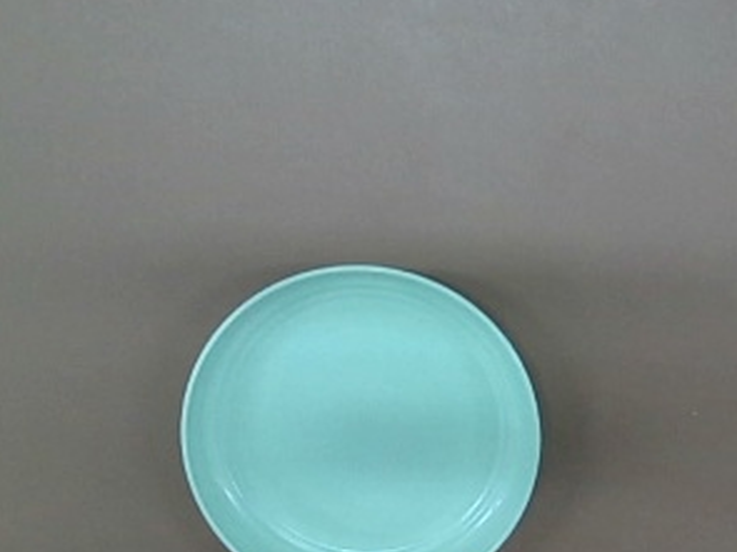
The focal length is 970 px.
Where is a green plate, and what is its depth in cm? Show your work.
Position in the image: (358, 428)
Endpoints: (183, 435), (538, 435)
Size in pixels = 538 - 183 = 355 px
Actual size ~ 19.6 cm
Depth = focal length * actual size / size in pixels = 970 * 19.6 / 355 = 53.6 cm
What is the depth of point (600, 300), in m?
0.544
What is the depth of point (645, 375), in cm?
55.3
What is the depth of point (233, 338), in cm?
53.1
